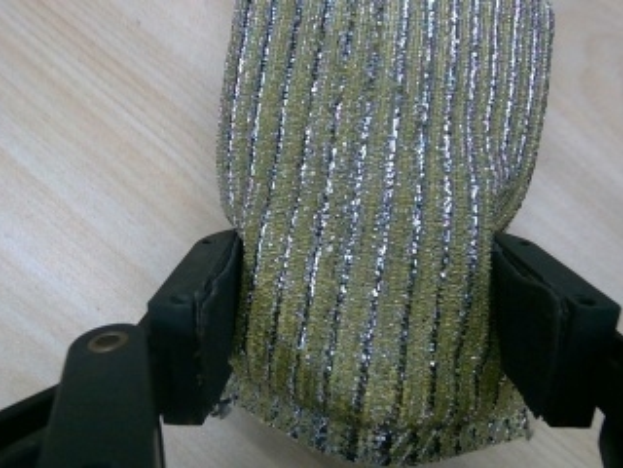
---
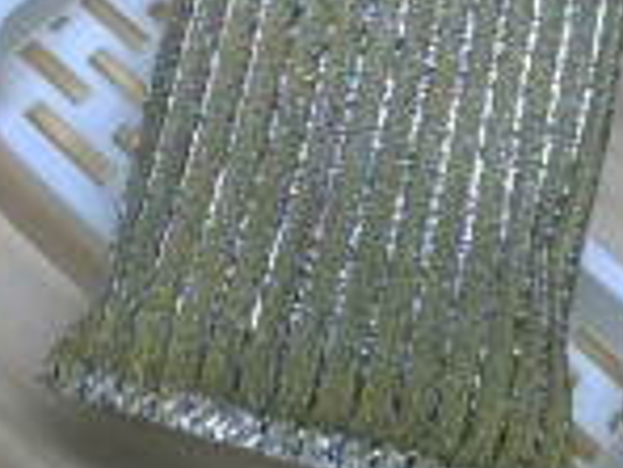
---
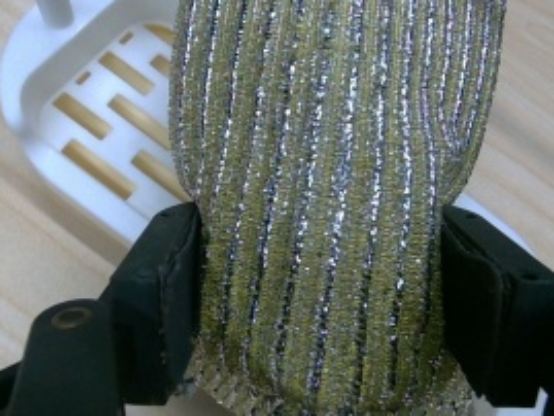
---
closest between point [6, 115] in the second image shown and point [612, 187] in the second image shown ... point [6, 115] in the second image shown
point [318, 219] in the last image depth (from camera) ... 79 mm
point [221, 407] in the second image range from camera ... 150 mm
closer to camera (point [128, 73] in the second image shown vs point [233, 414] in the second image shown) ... point [233, 414] in the second image shown
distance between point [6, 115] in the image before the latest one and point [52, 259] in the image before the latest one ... 31 mm
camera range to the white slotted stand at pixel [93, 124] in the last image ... 122 mm
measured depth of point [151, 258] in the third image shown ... 73 mm
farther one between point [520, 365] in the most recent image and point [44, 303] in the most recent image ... point [44, 303] in the most recent image
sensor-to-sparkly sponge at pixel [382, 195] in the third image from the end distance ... 82 mm
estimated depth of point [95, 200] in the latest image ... 114 mm
